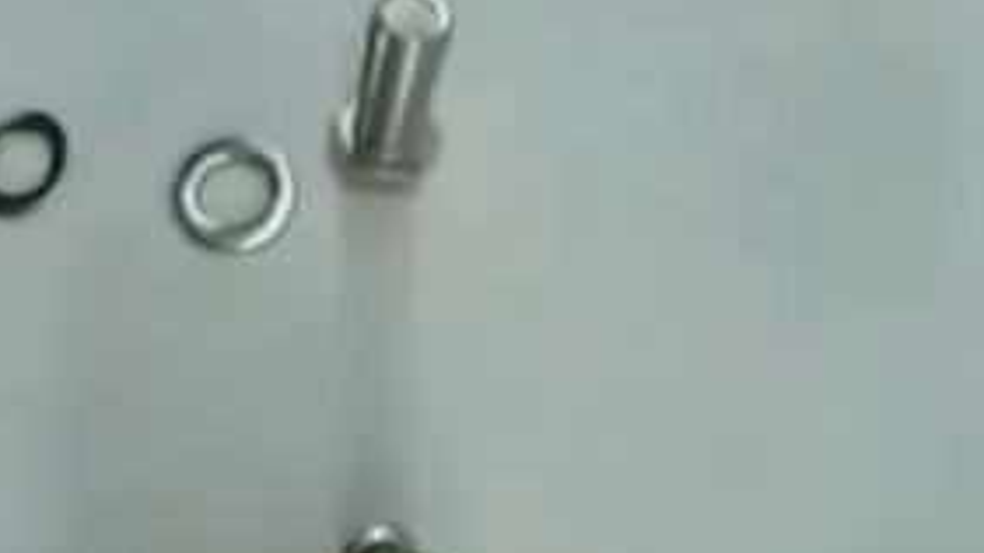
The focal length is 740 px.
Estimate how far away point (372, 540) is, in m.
0.186
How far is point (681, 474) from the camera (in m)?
0.202
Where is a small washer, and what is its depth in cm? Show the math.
Position in the image: (239, 152)
Endpoints: (176, 196), (295, 196)
Size in pixels = 295 - 176 = 119 px
Actual size ≈ 3.5 cm
Depth = focal length · actual size / size in pixels = 740 · 3.5 / 119 = 21.8 cm
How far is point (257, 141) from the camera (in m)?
0.215
